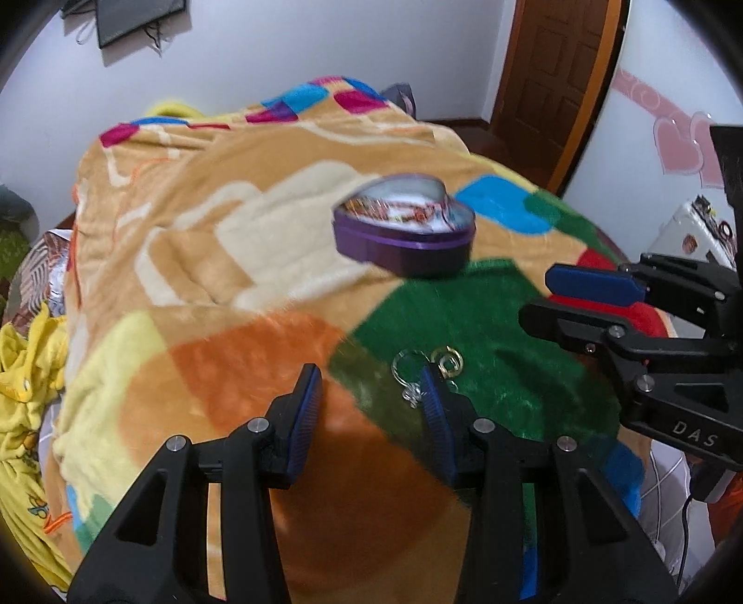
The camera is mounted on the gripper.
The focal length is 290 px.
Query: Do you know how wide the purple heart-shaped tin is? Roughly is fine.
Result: 10 centimetres or so.
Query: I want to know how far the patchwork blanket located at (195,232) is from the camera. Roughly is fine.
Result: Approximately 21 centimetres.
